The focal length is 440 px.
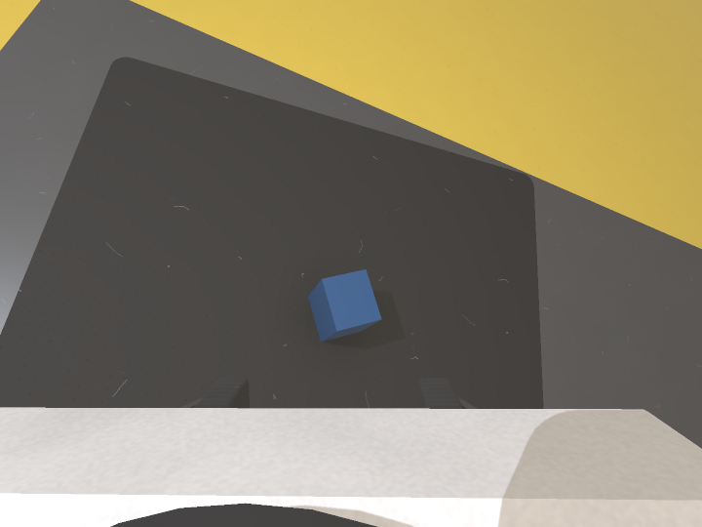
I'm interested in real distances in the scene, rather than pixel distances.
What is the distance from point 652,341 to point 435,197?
277mm

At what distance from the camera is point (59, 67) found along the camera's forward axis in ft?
1.20

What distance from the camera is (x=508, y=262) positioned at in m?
0.44

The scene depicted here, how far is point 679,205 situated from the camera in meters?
1.53

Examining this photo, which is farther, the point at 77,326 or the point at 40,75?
the point at 40,75

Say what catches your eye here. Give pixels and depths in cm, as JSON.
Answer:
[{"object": "block", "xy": [343, 304], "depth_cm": 31.7}]

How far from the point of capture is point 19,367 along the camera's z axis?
0.29 meters

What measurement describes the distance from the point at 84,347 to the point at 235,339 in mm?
103

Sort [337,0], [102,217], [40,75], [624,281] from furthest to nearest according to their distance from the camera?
[337,0], [624,281], [40,75], [102,217]

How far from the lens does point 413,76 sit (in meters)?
1.36

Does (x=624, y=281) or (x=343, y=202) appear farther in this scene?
(x=624, y=281)

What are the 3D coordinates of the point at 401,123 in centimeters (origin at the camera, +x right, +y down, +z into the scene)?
(5.2, -14.6, 45.4)

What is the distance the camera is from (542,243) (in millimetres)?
458

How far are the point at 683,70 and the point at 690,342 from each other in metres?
1.90

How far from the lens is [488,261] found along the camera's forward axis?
0.43 metres

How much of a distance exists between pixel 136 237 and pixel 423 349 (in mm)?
253

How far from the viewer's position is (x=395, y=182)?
1.402 ft

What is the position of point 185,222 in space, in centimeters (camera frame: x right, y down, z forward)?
(-13.5, -3.3, 35.5)
